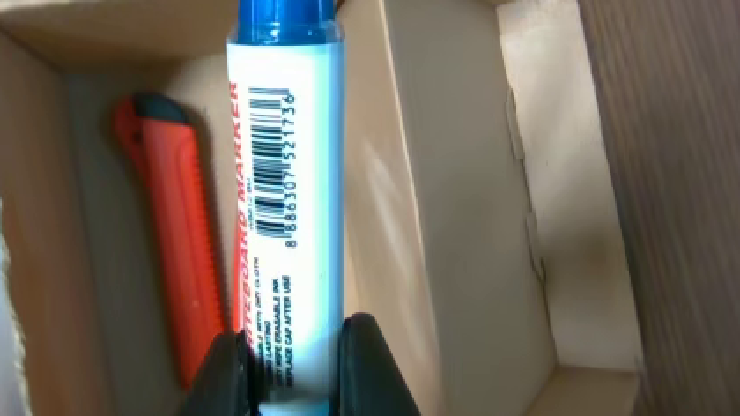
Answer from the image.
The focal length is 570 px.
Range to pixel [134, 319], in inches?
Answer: It's roughly 11 in from the lens.
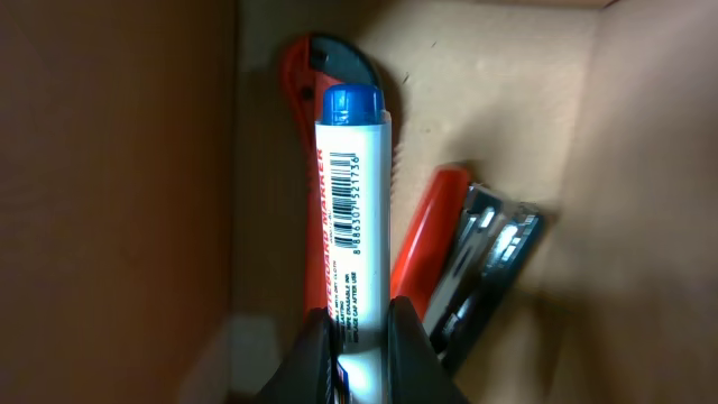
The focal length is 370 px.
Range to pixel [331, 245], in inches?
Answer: It's roughly 3 in from the lens.
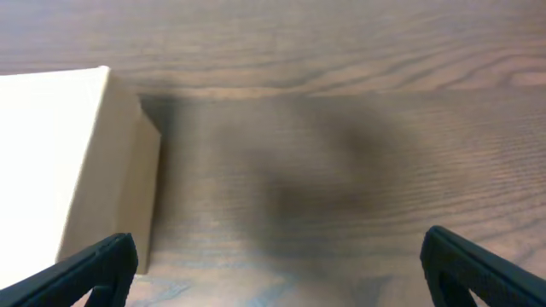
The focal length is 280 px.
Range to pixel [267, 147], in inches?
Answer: It's roughly 11 in from the lens.
